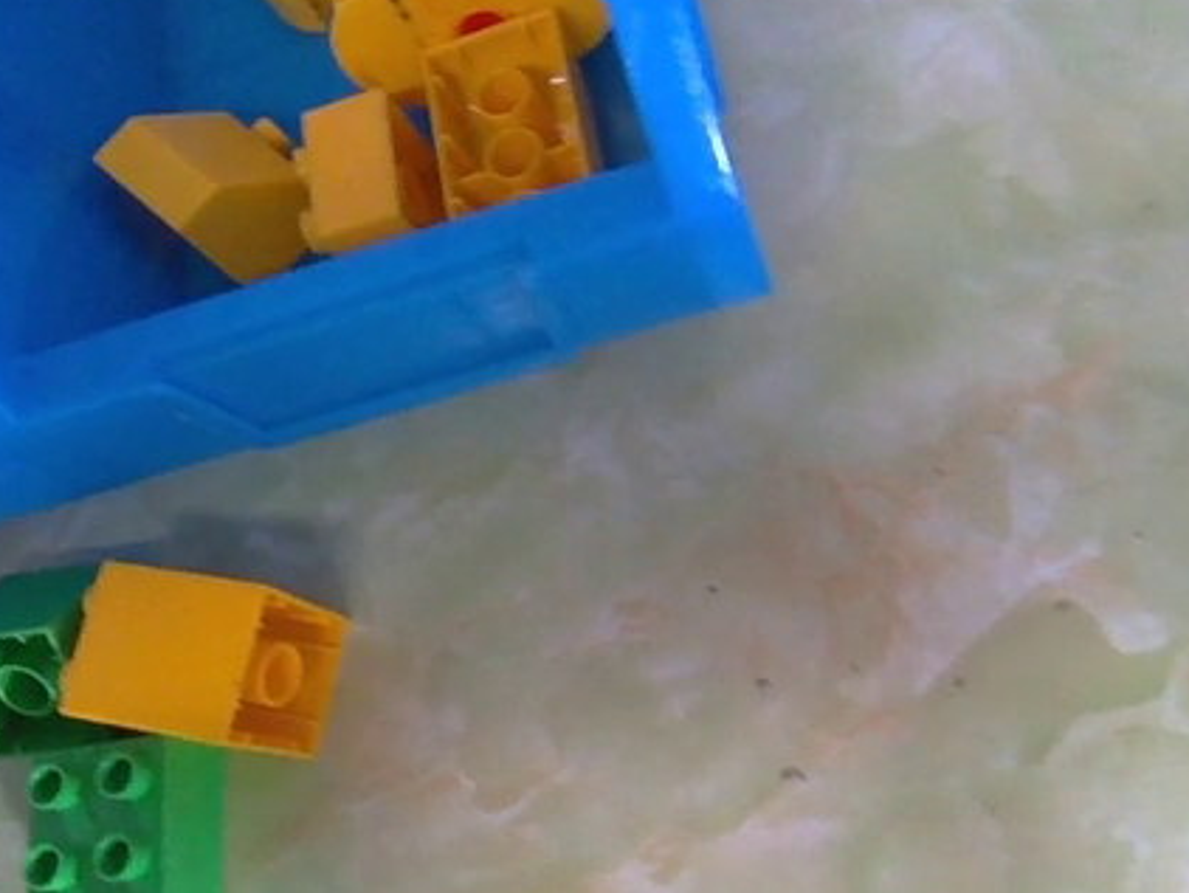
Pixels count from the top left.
### How far does the camera sit from the orange lego seen at (187, 657) in metres? Roughly is fine.
0.21 meters

### Jaw opening for the orange lego seen at (187, 657) in metres? Roughly is fine.
0.03 meters

